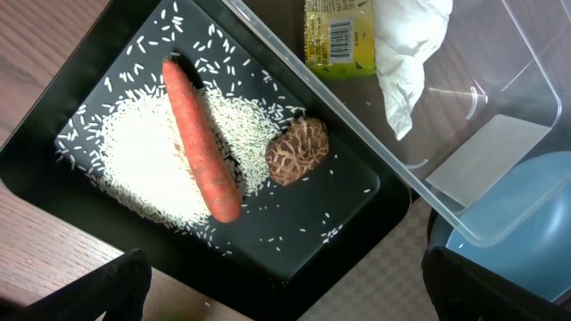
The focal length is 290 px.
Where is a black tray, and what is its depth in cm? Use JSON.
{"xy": [268, 282], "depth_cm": 30.8}
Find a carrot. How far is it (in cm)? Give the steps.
Pixel: (215, 182)
Edge pixels: (163, 64), (232, 220)
Apparent size = √((232 − 163)² + (220 − 64)²) = 171 px
True size ≈ 13.2 cm
Distance = focal length × true size / apparent size = 290 × 13.2 / 171 = 22.4 cm
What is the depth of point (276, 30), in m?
0.227
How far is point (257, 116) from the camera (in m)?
0.245
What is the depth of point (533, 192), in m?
0.229
